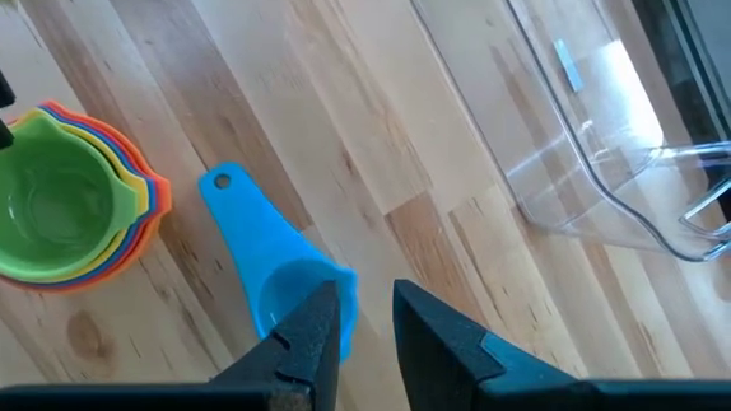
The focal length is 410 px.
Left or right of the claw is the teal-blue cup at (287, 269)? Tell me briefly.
Left, no doubt.

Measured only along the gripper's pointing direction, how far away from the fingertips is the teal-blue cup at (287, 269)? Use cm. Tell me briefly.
12.5 centimetres along the approach axis.

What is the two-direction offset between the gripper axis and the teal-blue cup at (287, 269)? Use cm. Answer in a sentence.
It's 3.8 centimetres left and 5.4 centimetres down in the gripper's frame.

